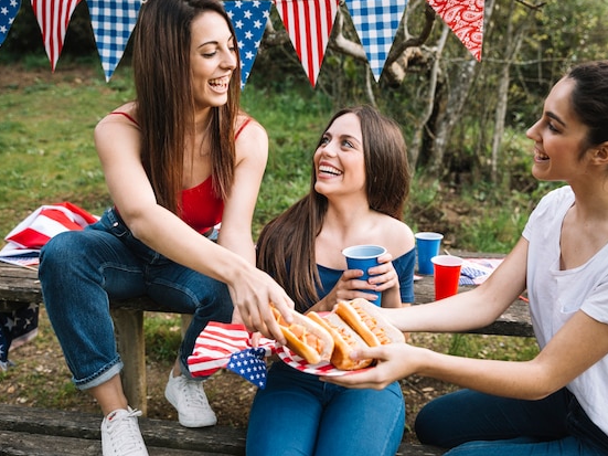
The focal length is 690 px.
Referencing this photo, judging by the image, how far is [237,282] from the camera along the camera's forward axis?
2.12 m

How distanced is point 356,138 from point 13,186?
18.1 feet

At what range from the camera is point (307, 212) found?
274 cm

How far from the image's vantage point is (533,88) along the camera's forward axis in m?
9.24

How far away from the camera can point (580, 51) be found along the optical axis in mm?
7738

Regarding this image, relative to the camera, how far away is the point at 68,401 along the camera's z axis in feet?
12.0

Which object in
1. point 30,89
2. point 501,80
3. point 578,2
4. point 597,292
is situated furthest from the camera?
point 30,89

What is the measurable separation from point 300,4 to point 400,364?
6.26 ft

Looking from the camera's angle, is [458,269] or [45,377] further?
[45,377]

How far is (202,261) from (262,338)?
32cm

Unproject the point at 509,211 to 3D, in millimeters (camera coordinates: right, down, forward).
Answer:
(1755, -141, 5851)

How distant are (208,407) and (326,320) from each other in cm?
74

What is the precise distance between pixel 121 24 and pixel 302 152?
166 inches

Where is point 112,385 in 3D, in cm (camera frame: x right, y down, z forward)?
(-69, 57, 250)

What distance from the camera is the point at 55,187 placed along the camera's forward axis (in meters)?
7.17

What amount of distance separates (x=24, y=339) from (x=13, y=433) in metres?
0.84

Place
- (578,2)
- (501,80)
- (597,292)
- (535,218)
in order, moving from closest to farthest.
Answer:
(597,292) < (535,218) < (501,80) < (578,2)

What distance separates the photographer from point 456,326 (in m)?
2.43

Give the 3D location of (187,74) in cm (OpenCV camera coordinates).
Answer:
(-44, -57, 258)

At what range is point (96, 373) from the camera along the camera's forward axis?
8.06ft

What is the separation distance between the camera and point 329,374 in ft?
6.33

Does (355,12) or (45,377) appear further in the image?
(45,377)

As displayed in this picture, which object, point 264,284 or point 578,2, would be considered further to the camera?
point 578,2
